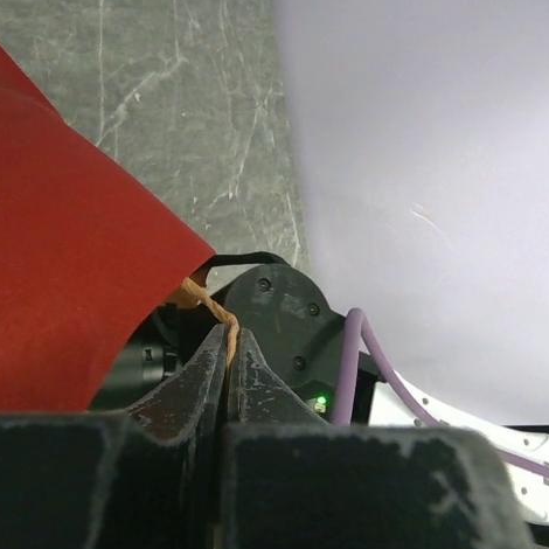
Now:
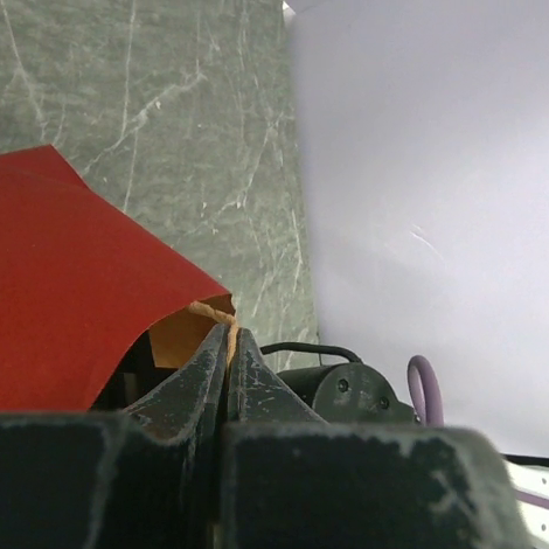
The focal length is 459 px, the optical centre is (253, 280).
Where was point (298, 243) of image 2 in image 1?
[295, 227]
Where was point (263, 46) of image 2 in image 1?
[246, 17]
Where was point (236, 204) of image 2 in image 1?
[228, 195]
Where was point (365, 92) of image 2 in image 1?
[358, 62]
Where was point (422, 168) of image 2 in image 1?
[421, 143]
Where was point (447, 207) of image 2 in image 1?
[449, 183]
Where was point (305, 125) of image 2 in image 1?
[296, 100]
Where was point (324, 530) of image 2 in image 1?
on the gripper
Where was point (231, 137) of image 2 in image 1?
[219, 122]
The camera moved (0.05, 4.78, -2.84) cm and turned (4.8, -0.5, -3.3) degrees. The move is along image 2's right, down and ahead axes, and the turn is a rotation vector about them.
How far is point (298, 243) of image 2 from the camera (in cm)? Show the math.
Match in image 1: (295, 227)
Lens distortion: small
With the camera's turn undone = (295, 227) rotated by (-4.8, 0.5, 3.3) degrees = (301, 268)
Shift in y = 268 - 243 = 25 px
Pixels from centre = 268 - 280 = -12 px
Depth = (focal length × move down - pixels from centre × move ahead) / shift = (459 × 4.78 - (-12) × (-2.84)) / 25 = (2194.02 - 34.08) / 25 = 2159.94 / 25 = 86.4 cm
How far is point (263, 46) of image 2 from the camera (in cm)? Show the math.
Match in image 1: (246, 17)
Lens distortion: small
With the camera's turn undone = (246, 17) rotated by (-4.8, 0.5, 3.3) degrees = (264, 66)
Shift in y = 66 - 46 = 20 px
Pixels from centre = 66 - 280 = -214 px
Depth = (focal length × move down - pixels from centre × move ahead) / shift = (459 × 4.78 - (-214) × (-2.84)) / 20 = (2194.02 - 607.76) / 20 = 1586.26 / 20 = 79.3 cm
